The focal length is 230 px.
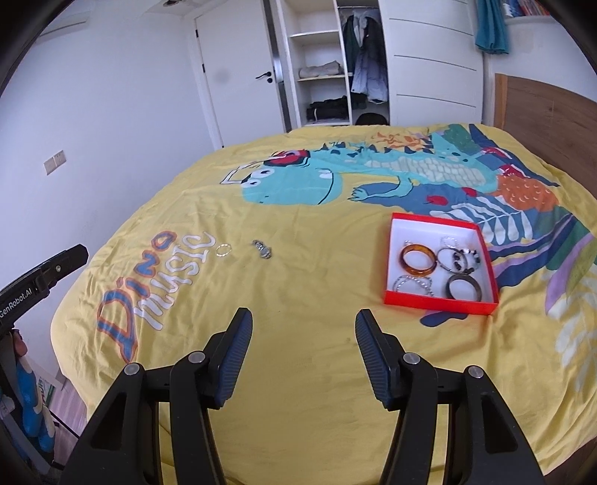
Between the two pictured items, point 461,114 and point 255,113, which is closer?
point 461,114

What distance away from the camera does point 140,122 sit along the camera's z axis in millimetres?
1288

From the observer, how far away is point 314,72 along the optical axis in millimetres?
1298

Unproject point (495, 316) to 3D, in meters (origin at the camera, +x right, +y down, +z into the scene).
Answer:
(0.313, 0.101, 0.270)

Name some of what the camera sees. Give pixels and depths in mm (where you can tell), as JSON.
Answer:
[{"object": "white floor", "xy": [71, 407]}, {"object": "bedspread", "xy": [299, 336], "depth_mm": 330}, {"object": "amber bangle", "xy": [416, 259]}, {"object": "dark bangle", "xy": [464, 287]}, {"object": "thin silver ring-shaped bracelet", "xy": [224, 249]}]

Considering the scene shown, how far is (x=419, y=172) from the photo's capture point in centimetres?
64.3

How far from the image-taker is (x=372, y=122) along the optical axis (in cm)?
170.2

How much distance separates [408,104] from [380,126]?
42.5 centimetres

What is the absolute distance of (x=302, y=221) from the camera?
53.1 cm

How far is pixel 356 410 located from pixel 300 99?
1761mm

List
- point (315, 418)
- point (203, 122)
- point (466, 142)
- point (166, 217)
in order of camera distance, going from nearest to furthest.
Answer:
point (315, 418) < point (166, 217) < point (466, 142) < point (203, 122)

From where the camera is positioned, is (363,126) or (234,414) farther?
(363,126)

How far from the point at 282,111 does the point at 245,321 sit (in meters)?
2.14

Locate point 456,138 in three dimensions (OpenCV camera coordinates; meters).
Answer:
(0.721, -0.550, 0.813)

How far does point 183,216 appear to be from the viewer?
2.131 feet

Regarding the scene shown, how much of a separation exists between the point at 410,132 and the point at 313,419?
4.081 ft

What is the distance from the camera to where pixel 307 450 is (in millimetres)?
201

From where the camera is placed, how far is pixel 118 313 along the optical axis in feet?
1.25
